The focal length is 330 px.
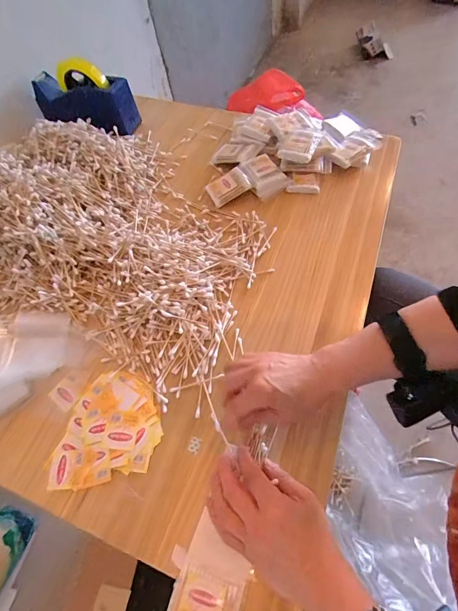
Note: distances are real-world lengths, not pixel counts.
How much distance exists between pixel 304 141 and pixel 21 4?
1.149m

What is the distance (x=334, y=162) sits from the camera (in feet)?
2.098

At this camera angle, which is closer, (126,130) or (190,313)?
(190,313)

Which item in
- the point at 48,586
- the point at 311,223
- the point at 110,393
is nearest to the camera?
the point at 110,393

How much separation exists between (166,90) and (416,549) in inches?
63.43

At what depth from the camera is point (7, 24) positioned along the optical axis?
109.2 cm

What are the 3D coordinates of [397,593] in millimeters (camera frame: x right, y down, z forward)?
(313, 528, 628)

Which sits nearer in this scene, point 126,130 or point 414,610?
point 414,610

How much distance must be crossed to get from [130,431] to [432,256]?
117.4cm

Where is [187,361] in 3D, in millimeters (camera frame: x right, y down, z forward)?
(-57, 76, 470)

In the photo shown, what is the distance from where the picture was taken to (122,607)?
0.561 m

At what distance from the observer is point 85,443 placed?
0.432 m

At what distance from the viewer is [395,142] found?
2.226 ft

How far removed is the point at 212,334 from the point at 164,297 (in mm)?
88

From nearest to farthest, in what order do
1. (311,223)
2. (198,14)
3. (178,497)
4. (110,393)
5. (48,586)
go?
(178,497) < (110,393) < (311,223) < (48,586) < (198,14)

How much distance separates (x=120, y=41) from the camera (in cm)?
112.2

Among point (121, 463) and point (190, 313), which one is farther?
point (190, 313)

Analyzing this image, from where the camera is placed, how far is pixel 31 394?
0.468 metres

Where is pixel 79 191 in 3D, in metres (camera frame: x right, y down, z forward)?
(-0.254, -0.197, 0.568)

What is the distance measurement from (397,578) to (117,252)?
802 mm

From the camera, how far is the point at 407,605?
606 mm

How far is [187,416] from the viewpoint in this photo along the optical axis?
44.1 centimetres

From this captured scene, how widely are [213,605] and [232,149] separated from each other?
0.697m
